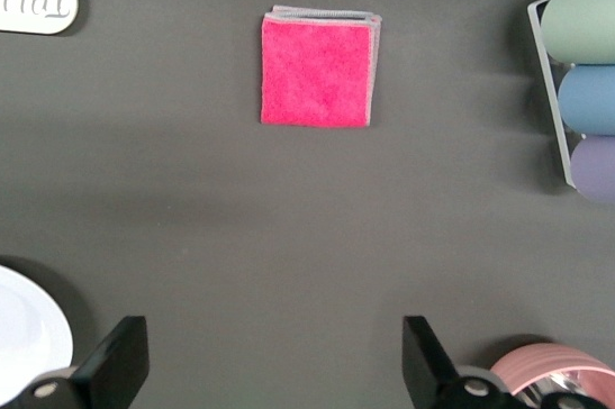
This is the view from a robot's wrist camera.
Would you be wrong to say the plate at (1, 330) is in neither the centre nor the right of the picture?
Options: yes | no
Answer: no
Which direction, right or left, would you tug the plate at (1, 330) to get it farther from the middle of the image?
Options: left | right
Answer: left
